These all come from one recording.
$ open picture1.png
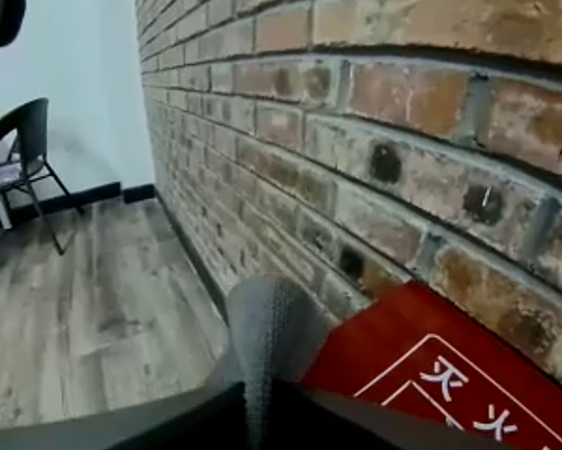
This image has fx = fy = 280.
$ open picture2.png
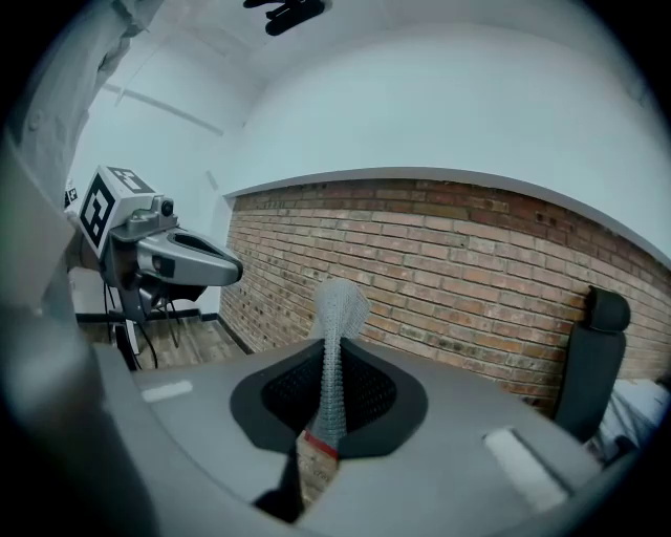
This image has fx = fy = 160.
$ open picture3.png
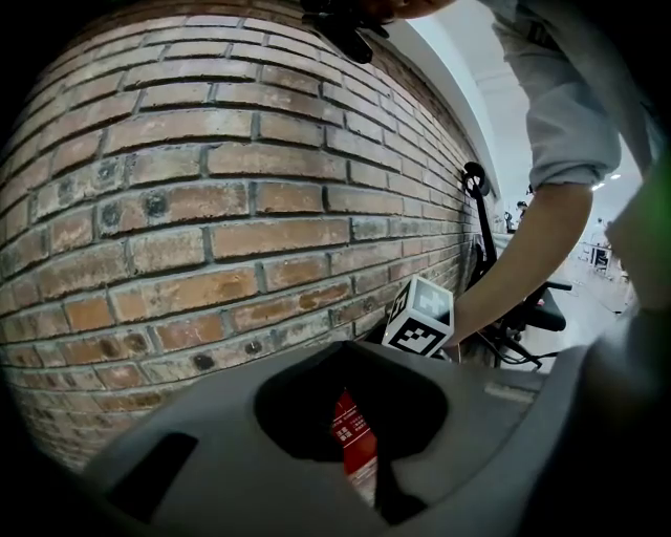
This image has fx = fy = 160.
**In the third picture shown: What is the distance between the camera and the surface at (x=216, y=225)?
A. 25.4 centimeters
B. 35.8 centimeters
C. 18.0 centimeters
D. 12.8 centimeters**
C.

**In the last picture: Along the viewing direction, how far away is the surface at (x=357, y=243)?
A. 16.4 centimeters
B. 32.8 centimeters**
B.

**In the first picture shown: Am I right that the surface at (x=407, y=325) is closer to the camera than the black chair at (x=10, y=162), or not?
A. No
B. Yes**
B.

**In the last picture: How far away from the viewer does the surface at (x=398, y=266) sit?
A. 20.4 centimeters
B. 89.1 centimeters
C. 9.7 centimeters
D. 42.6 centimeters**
D.

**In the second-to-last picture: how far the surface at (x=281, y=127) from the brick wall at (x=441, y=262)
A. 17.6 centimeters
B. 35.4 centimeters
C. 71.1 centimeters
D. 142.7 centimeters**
D.

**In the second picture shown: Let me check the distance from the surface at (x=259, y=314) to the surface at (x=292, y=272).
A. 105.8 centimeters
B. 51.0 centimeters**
B.

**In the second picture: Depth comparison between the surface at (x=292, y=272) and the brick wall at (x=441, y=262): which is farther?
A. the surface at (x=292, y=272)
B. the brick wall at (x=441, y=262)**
A.

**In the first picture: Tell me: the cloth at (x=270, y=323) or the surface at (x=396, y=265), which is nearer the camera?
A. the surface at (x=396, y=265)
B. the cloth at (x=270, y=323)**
B.

